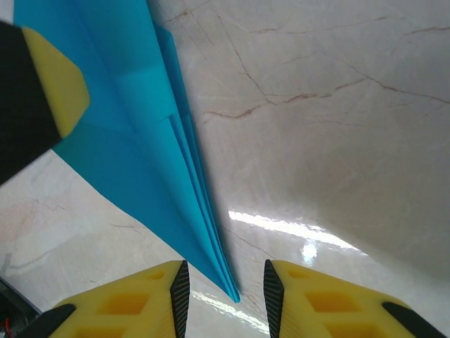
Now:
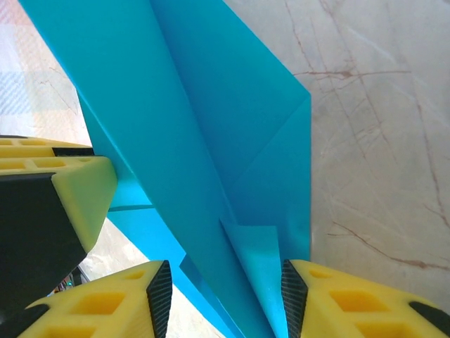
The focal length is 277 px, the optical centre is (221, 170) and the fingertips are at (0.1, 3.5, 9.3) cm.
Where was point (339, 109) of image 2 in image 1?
[187, 36]
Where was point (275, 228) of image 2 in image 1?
[169, 121]
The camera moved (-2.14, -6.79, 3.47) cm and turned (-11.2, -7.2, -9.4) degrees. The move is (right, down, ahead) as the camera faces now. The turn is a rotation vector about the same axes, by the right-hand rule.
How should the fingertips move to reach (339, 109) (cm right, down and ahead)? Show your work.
Same point in image 1: (187, 36)
Lens distortion: small
Without the rotation = (187, 36) rotated by (11.2, 7.2, 9.4) degrees = (250, -40)
Disparity in y = -40 − 109 = -149 px
Pixels from centre = -40 − 170 = -210 px
Depth = (focal length × move down − pixels from centre × move ahead) / disparity = (277 × (-6.79) − (-210) × 3.47) / (-149) = (-1880.83 − (-728.7)) / (-149) = -1152.13 / (-149) = 7.7 cm
Right of the camera = (x − centre x) × depth / focal length = (339 − 221) × 7.7 / 277 = 3.3 cm
Down from the camera = (y − centre y) × depth / focal length = (109 − 170) × 7.7 / 277 = -1.7 cm
Offset = (right, down, depth) − fingertips = (3.3, -1.7, 7.7) − (0.1, 3.5, 9.3) = (3.2, -5.2, -1.6) cm
Would closing now pinch that exact spot? no
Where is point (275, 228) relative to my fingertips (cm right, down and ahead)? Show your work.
Same point in image 1: (169, 121)
Lens distortion: small
Without the rotation = (169, 121) rotated by (11.2, 7.2, 9.4) degrees = (216, 58)
Disparity in y = 58 − 228 = -170 px
Pixels from centre = 58 − 170 = -112 px
Depth = (focal length × move down − pixels from centre × move ahead) / disparity = (277 × (-6.79) − (-112) × 3.47) / (-170) = (-1880.83 − (-388.64)) / (-170) = -1492.19 / (-170) = 8.8 cm
Right of the camera = (x − centre x) × depth / focal length = (275 − 221) × 8.8 / 277 = 1.7 cm
Down from the camera = (y − centre y) × depth / focal length = (228 − 170) × 8.8 / 277 = 1.8 cm
Offset = (right, down, depth) − fingertips = (1.7, 1.8, 8.8) − (0.1, 3.5, 9.3) = (1.6, -1.7, -0.5) cm
Would closing now pinch that exact spot? maybe
